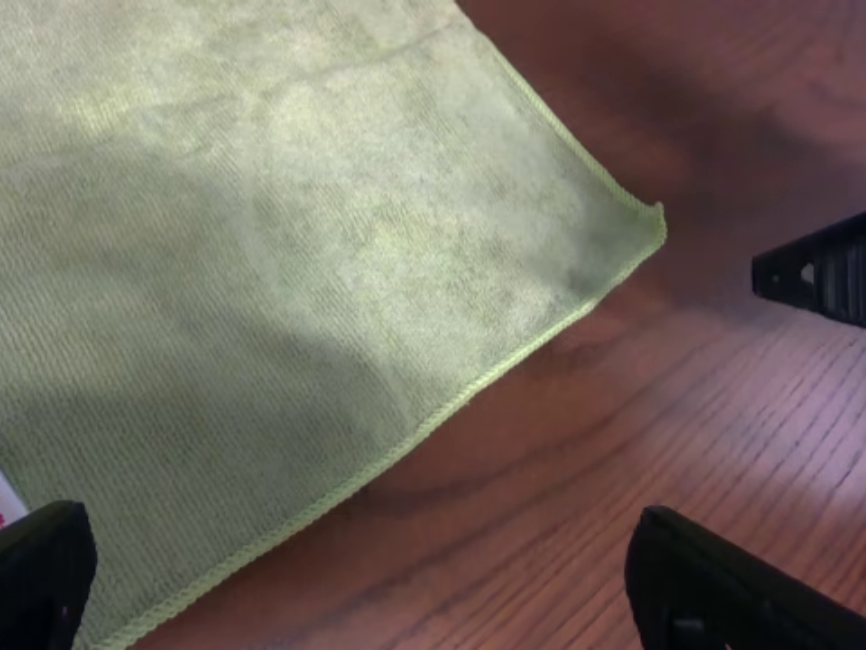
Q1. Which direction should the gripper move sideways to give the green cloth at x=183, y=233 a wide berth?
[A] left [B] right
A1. [B] right

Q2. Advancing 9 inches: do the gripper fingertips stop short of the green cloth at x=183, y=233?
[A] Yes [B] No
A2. [B] No

